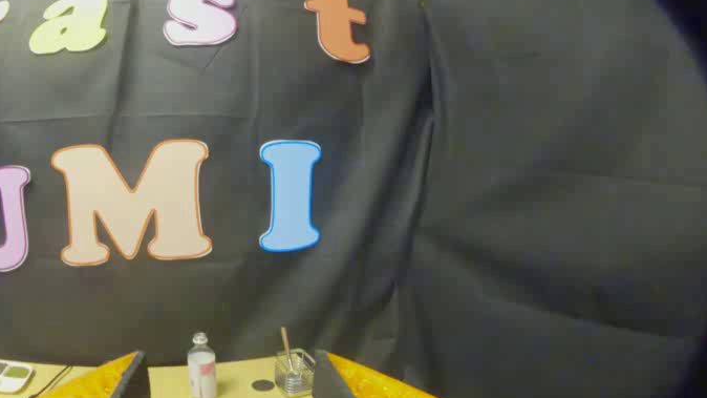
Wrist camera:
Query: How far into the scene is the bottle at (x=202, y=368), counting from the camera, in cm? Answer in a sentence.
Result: It's about 55.3 cm away.
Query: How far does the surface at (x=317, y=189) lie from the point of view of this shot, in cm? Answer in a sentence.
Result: The surface at (x=317, y=189) sits about 89.9 cm away.
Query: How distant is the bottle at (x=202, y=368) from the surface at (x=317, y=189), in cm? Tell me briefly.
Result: Looks like 57.6 cm.
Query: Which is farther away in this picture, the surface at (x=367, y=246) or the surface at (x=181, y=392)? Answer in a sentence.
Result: The surface at (x=367, y=246) is further.
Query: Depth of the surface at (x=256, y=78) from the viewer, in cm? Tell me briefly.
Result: 81.0 cm.
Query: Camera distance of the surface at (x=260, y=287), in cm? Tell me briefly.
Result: About 83.2 cm.
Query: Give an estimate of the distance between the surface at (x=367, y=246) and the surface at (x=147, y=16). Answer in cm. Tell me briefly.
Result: approx 97.8 cm
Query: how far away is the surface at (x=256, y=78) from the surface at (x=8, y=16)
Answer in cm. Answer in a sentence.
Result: That's roughly 77.7 cm.
